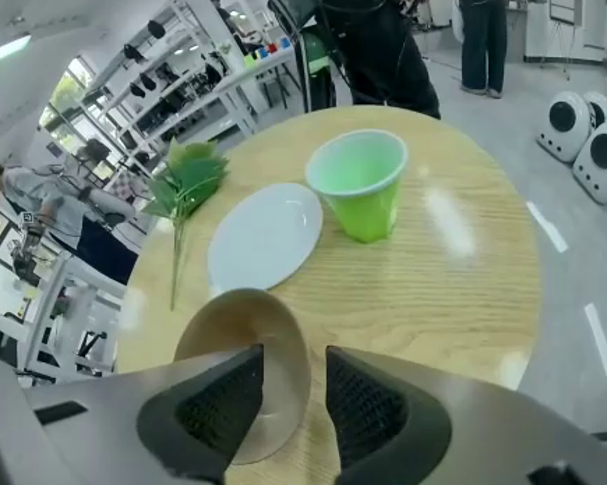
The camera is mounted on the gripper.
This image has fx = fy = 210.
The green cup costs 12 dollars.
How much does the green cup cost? 12 dollars
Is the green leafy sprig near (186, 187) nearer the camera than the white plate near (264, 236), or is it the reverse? white plate
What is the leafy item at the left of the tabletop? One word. Plant
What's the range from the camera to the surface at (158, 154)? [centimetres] 315.6
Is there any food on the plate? No, it's empty.
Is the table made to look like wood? Yes, it has wood grain.
